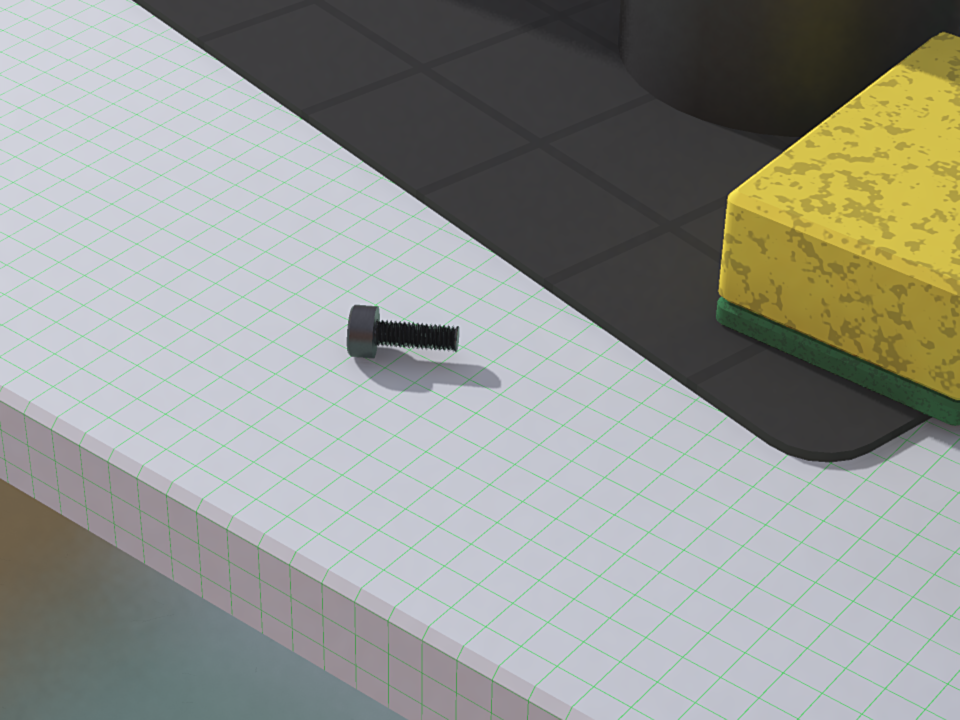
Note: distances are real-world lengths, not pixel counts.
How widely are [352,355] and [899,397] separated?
11.7 centimetres

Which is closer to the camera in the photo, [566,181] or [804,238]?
[804,238]

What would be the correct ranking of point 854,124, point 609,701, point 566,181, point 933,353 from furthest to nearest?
point 566,181, point 854,124, point 933,353, point 609,701

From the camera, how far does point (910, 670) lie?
42.3 centimetres

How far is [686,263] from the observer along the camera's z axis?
0.525 m

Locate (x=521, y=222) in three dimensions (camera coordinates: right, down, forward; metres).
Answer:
(0.010, -0.032, 0.537)

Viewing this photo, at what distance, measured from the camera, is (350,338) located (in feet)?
1.609

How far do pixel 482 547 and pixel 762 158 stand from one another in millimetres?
158

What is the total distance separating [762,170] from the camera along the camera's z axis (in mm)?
493

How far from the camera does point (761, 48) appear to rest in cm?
55.8

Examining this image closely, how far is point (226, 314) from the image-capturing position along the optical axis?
510mm

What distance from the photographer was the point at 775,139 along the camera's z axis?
57.0 cm

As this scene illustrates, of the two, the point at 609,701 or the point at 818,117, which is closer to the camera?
the point at 609,701

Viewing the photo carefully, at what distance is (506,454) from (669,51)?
0.481 ft

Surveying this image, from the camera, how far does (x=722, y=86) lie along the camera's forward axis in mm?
568

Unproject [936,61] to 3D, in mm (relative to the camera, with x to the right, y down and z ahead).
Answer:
(106, -69, 533)

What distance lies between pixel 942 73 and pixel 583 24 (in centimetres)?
12.0
